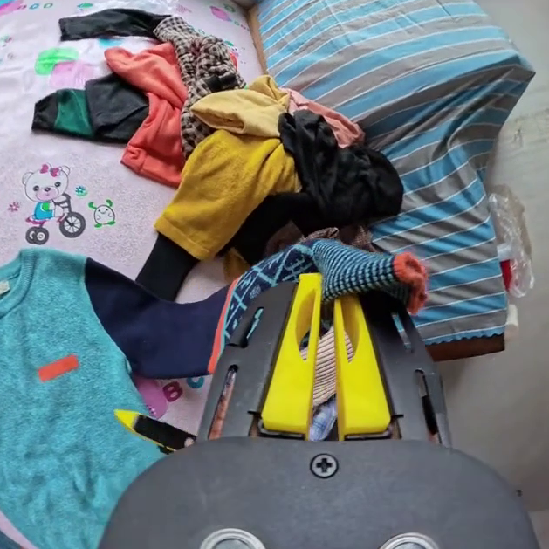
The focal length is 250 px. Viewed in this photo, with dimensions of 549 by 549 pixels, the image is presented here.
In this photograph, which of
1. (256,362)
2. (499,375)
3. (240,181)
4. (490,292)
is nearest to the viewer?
(256,362)

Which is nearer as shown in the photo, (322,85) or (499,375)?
(322,85)

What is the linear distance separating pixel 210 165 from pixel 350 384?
51.8cm

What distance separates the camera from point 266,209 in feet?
2.024

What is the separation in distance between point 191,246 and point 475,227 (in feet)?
3.050

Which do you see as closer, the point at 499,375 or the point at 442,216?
the point at 442,216

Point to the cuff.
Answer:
(411, 277)

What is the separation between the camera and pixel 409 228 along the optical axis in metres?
0.857

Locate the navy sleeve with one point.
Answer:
(155,335)

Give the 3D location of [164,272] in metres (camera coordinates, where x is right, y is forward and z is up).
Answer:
(-0.250, 0.532, 0.005)

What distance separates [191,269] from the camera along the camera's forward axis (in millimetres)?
587

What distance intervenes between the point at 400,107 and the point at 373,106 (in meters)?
0.100

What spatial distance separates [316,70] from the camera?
2.554 feet

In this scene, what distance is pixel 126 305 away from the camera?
437 millimetres

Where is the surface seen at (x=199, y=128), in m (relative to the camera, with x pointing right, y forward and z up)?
(-0.185, 0.510, 0.336)

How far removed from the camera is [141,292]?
1.487 ft

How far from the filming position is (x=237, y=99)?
514 millimetres

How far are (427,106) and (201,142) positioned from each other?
779mm

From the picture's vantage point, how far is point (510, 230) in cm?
65.1

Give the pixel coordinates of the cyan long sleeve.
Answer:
(25,378)
